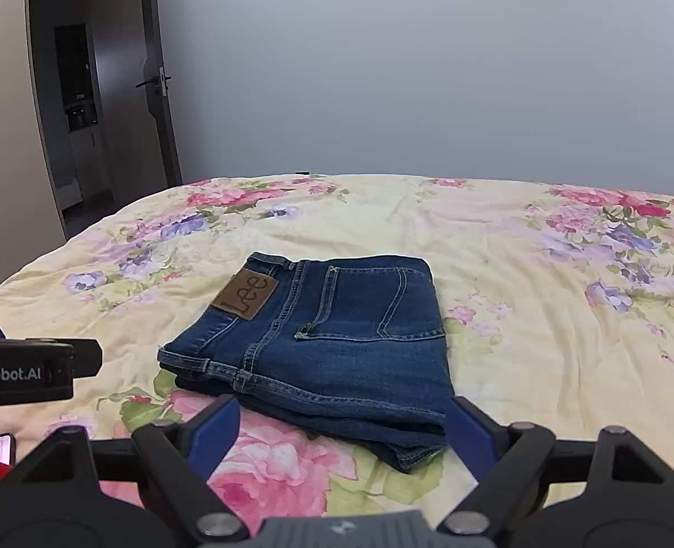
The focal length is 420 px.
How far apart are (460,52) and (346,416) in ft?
6.221

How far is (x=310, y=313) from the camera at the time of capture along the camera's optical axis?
1.512 ft

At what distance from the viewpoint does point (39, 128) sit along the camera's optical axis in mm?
1528

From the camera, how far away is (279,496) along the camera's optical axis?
275 millimetres

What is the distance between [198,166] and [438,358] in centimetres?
252.0

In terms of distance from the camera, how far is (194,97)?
236.1 cm

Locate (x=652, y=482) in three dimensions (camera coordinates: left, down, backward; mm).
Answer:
(-64, 41, -59)

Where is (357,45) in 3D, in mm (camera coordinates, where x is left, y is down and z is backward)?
(-97, -1145, -1887)

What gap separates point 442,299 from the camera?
51.6cm

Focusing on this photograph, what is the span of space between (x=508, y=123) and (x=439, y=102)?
0.341 m

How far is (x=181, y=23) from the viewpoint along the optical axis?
216.2cm

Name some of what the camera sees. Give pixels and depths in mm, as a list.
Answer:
- bedspread (603, 373): 352 mm

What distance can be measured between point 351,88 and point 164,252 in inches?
63.80

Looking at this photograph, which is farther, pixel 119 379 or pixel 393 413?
pixel 119 379

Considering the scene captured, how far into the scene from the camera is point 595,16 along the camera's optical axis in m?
1.387

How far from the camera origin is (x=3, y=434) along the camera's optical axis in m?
0.327

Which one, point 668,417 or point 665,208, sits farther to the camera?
point 665,208

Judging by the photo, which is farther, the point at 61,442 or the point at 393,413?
the point at 393,413
